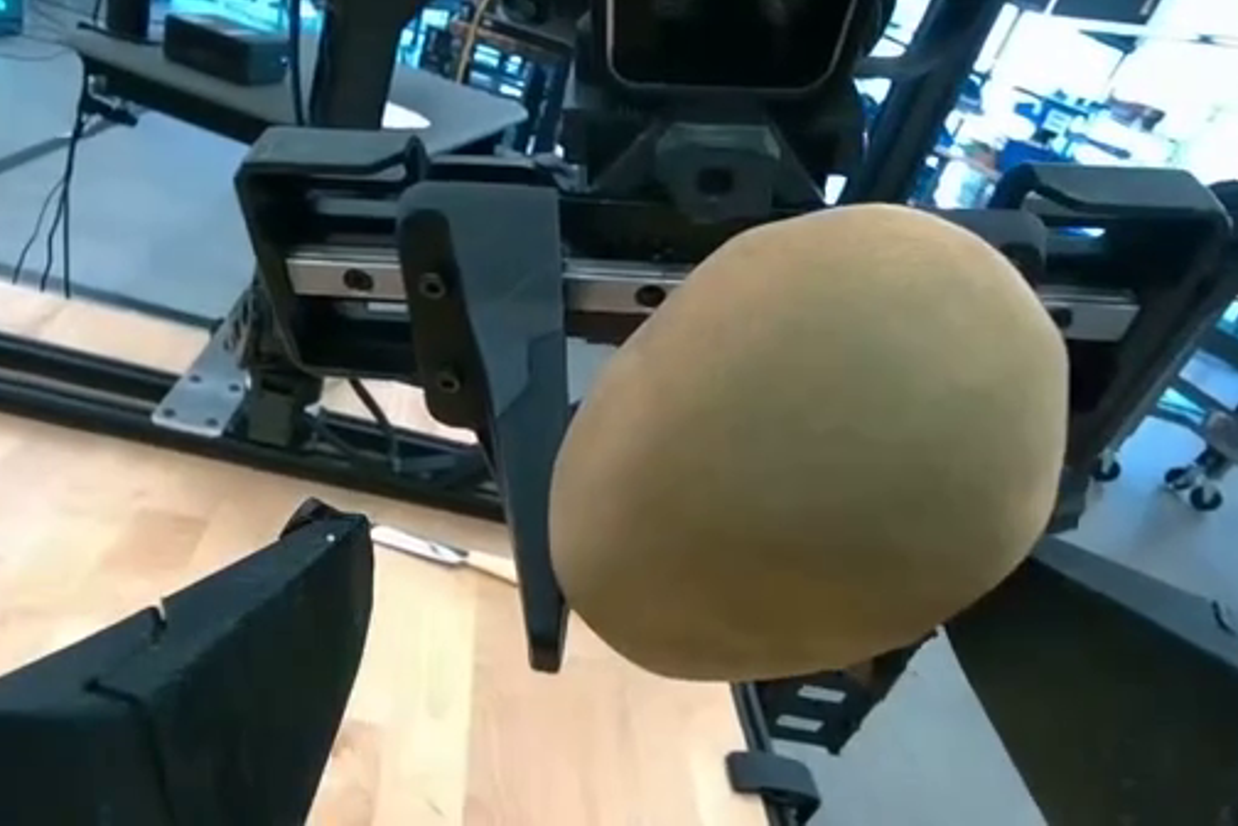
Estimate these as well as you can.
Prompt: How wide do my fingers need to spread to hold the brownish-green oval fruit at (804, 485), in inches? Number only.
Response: 2.2

